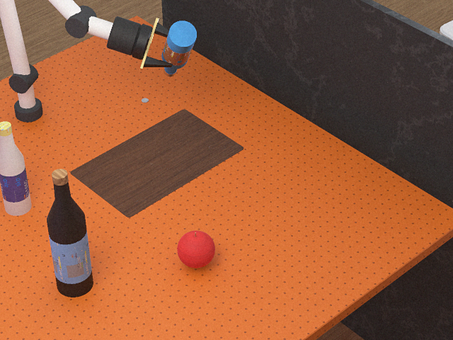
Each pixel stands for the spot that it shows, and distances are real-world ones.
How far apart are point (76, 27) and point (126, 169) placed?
361mm

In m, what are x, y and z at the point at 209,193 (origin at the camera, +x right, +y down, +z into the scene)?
(-0.040, 0.054, 2.532)

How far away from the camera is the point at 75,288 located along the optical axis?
2.272m

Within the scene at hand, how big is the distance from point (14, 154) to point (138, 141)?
38.2 cm

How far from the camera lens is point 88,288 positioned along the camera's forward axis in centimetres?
229.2

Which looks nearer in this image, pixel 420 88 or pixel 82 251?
pixel 82 251

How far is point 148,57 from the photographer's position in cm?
246.3

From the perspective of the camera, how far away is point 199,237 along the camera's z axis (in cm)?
231.4

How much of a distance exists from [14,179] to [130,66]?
624 millimetres

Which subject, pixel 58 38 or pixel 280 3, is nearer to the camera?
pixel 280 3

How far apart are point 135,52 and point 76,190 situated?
350 mm

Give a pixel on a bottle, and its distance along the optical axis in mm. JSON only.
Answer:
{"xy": [178, 46], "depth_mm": 2371}

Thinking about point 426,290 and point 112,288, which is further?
point 426,290

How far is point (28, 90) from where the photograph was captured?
2701 mm

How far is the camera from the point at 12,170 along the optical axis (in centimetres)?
239.9

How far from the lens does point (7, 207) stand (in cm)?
247.6

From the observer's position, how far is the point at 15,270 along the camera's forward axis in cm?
235.0

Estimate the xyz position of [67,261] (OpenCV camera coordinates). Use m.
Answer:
(-0.318, 0.184, 2.221)
